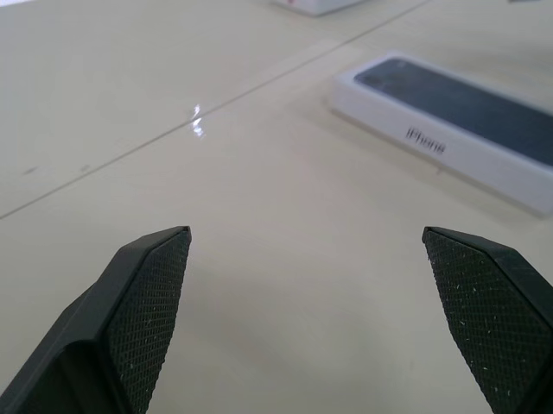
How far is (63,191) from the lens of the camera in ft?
0.71

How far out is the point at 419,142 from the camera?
0.24 metres

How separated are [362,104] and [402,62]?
72 millimetres

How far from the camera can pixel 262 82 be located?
314mm

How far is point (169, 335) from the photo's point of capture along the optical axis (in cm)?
8.3

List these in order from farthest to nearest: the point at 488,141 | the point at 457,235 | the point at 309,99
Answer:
1. the point at 309,99
2. the point at 488,141
3. the point at 457,235

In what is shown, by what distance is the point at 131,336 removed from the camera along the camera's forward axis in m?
0.06

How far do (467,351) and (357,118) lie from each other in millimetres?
221

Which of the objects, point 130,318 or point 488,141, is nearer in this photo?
point 130,318

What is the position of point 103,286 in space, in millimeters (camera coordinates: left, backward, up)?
(33, -64, -15)

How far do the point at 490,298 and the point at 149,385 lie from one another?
7.5cm

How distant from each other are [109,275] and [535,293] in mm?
82

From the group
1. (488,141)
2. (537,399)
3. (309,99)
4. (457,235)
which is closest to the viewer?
(537,399)

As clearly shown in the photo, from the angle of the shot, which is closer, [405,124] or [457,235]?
[457,235]

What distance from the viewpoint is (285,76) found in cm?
32.3

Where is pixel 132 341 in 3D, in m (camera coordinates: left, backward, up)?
(0.027, -0.064, -0.025)

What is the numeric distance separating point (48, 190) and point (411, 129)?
0.818 feet

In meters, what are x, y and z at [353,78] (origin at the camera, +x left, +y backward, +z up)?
(-0.061, -0.273, 0.106)

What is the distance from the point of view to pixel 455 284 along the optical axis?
87 mm

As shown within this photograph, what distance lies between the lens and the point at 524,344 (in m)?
0.06

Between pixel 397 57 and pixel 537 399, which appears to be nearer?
pixel 537 399

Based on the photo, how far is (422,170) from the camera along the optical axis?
235 millimetres

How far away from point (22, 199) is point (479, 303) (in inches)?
9.70
